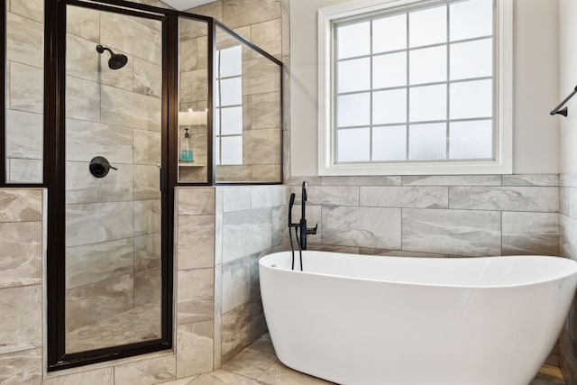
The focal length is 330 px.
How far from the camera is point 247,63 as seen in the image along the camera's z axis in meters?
2.49

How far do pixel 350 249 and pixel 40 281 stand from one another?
1.89 meters

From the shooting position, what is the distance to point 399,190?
2361 mm

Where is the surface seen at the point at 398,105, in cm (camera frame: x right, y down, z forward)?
(83, -65, 251)

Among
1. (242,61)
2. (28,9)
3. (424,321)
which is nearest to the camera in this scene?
(424,321)

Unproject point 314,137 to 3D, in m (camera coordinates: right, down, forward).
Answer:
(0.20, -0.43, 2.64)

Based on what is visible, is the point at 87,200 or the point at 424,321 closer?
the point at 424,321

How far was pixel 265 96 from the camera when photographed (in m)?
2.66

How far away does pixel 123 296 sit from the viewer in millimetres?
2076

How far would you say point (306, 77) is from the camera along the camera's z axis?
2.66 metres

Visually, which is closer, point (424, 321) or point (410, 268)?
point (424, 321)

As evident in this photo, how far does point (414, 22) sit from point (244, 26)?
4.63ft

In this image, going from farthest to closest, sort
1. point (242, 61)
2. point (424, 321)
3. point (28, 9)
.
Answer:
point (242, 61)
point (28, 9)
point (424, 321)

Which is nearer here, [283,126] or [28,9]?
[28,9]

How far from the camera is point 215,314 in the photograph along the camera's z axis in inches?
75.1

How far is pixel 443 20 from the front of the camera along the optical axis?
2375 millimetres

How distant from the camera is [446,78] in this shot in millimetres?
2361

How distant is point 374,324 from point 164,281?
3.80ft

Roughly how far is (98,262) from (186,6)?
8.12 ft

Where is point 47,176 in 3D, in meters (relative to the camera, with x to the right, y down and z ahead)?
(-1.17, -0.08, 1.62)

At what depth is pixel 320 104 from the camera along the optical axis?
2.61 metres

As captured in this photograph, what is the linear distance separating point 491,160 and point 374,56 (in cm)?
114

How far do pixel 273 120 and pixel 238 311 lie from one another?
4.82 feet
